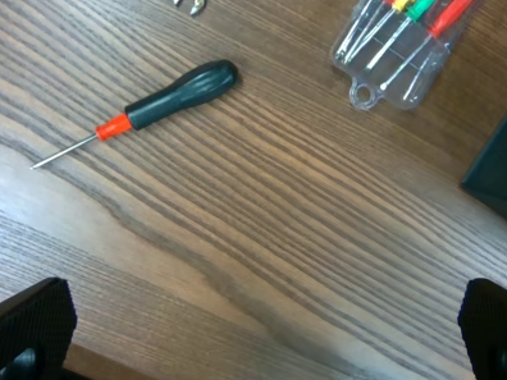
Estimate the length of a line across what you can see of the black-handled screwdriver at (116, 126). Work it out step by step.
Physical size ≈ 15.0 cm
Endpoints: (34, 168), (235, 67)
Apparent size = √((235 - 34)² + (168 - 67)²) = 225 px
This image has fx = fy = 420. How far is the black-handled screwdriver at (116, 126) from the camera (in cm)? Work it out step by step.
Depth = focal length × physical size / apparent size = 420 × 15.0 / 225 = 28.0 cm
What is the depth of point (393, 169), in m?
0.305
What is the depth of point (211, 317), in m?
0.302
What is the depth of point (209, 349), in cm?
30.5
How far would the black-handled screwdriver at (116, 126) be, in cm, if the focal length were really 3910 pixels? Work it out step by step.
Depth = focal length × physical size / apparent size = 3910 × 15.0 / 225 = 260.7 cm
